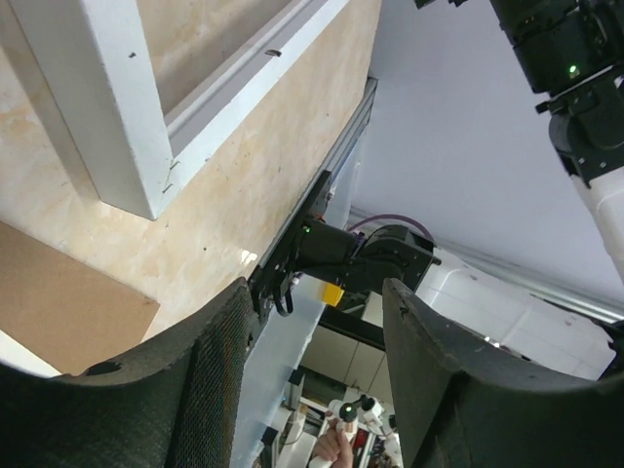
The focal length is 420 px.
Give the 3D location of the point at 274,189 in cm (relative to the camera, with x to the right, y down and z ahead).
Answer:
(-3.2, -3.8, 36.6)

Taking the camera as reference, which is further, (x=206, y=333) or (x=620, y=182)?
(x=620, y=182)

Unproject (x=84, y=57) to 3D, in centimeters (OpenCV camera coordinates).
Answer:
(-6.0, -4.7, 11.1)

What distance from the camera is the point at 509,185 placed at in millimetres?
692

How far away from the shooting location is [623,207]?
1.164 ft

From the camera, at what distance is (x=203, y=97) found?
0.585 ft

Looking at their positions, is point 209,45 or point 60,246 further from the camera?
point 209,45

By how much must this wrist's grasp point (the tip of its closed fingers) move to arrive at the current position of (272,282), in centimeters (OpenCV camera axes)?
(-4.2, 3.0, 28.1)

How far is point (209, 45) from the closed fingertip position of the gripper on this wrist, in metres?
0.13

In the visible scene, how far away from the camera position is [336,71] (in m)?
0.42

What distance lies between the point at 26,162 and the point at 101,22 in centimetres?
5.2

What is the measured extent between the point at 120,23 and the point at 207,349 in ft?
0.29

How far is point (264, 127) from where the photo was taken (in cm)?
29.7

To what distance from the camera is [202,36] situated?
188 mm

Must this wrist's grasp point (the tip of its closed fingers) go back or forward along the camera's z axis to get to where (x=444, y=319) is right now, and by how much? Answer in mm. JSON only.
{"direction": "back", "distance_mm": 45}

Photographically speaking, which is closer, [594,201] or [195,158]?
[195,158]

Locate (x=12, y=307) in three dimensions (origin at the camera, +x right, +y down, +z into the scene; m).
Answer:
(-0.100, 0.025, 0.141)

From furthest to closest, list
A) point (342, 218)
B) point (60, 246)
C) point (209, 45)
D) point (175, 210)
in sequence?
point (342, 218), point (175, 210), point (209, 45), point (60, 246)

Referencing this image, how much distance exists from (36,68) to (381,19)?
0.56 m

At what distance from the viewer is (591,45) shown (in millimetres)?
332

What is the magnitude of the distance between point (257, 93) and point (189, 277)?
0.12m

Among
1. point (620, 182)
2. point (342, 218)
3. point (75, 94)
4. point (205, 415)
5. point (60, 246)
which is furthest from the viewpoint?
point (342, 218)

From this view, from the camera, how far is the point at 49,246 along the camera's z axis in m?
0.15

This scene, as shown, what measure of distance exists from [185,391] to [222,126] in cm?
13.6

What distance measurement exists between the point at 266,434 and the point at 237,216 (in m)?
0.61

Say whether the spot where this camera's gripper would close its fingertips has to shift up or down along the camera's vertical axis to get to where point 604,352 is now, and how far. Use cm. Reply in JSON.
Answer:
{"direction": "down", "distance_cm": 9.4}

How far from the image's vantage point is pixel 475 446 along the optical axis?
6.3 centimetres
